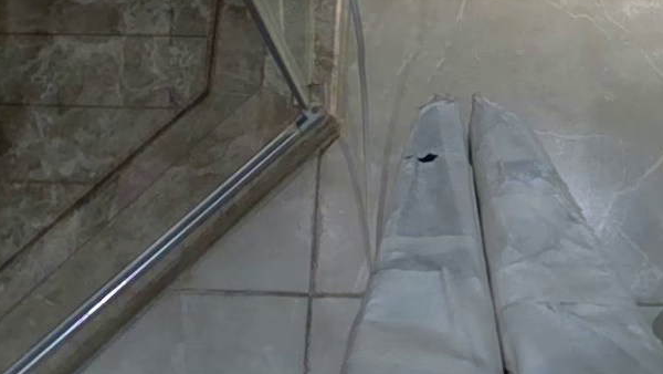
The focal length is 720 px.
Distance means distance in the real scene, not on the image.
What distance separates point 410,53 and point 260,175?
19.5 cm

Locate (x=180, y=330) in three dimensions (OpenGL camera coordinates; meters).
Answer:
(-0.135, -0.130, -0.676)

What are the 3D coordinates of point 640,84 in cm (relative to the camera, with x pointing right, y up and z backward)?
(31.0, 10.2, -68.6)

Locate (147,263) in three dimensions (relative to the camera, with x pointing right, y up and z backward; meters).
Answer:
(-0.162, -0.068, -0.663)

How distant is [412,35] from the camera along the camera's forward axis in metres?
0.719

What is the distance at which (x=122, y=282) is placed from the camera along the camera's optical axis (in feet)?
2.171

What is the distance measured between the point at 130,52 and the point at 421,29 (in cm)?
29.0

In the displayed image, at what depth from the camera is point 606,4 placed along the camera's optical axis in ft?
2.315

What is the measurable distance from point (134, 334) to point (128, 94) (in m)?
0.227

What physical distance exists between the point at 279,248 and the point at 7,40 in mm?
345

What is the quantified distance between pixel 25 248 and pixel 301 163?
26.2 cm

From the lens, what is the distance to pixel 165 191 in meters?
0.683

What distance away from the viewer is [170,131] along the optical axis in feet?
2.296

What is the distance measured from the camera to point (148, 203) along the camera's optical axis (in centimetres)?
68.4

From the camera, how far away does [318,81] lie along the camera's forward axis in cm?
68.1

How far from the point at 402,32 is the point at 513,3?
0.388ft

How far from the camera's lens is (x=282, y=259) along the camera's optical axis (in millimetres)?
684

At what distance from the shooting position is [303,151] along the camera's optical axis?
683 mm
